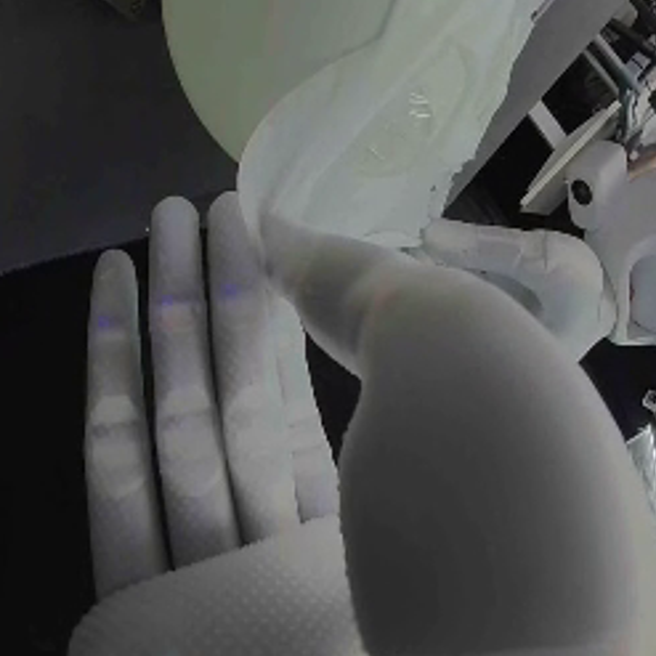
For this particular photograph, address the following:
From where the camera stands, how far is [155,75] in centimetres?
19.5

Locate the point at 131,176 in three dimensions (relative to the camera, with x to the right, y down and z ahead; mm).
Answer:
(-144, -89, 234)

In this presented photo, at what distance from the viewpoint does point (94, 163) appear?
20.6cm

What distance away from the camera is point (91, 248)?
9.70 inches

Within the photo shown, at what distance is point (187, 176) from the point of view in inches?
10.47

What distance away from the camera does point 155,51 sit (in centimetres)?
18.4

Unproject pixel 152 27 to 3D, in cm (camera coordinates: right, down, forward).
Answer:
(-10.7, -14.3, 17.3)

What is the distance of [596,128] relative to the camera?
39.36 inches

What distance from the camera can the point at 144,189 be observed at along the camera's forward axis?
0.817 ft

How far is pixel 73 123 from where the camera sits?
0.178 meters
